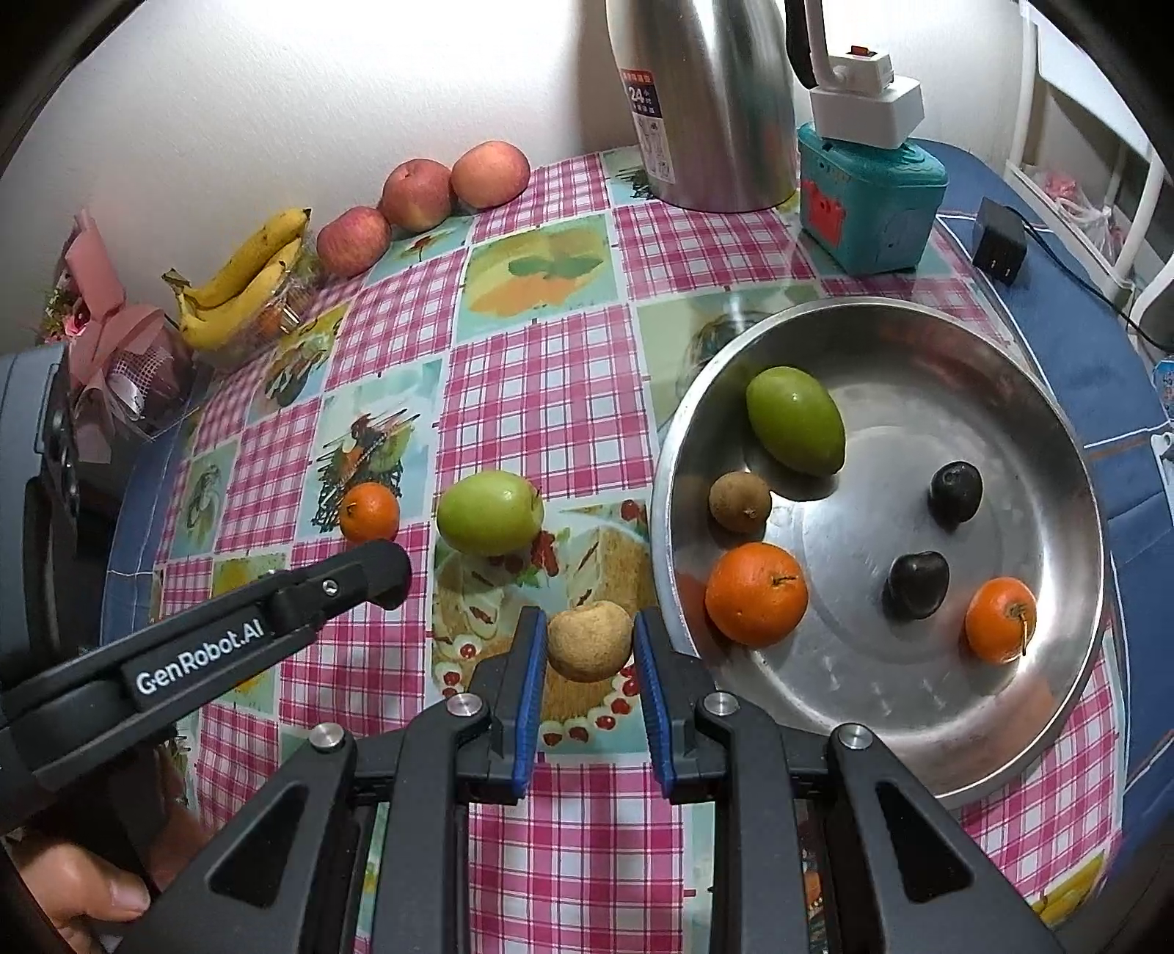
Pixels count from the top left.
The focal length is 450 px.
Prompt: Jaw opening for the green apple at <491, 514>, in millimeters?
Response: Around 50 mm, I'd say.

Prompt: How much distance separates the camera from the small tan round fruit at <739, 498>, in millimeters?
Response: Estimated at 175 mm.

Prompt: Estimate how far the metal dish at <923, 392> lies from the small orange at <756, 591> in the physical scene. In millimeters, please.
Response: They're about 153 mm apart.

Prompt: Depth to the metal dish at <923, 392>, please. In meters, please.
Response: It's roughly 0.184 m from the lens.

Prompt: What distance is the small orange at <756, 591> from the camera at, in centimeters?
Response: The small orange at <756, 591> sits about 14.9 cm away.

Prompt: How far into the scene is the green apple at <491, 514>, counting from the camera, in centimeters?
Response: That's 19.0 cm.

